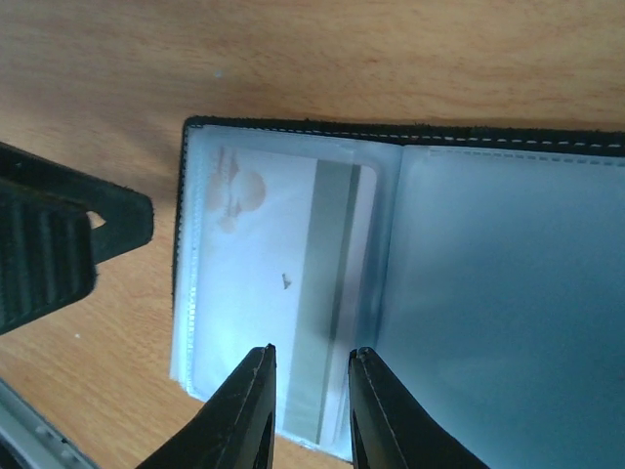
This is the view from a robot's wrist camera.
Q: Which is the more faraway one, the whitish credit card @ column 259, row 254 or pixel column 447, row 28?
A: The whitish credit card @ column 259, row 254
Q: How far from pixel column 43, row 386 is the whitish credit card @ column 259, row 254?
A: 19.2 cm
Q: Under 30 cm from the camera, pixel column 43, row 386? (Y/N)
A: Y
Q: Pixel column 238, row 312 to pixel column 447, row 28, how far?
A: 10.1 cm
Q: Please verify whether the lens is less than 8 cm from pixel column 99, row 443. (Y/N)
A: N
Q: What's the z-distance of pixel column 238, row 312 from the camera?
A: 12.5 cm
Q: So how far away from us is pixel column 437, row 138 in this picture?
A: 9.7 cm
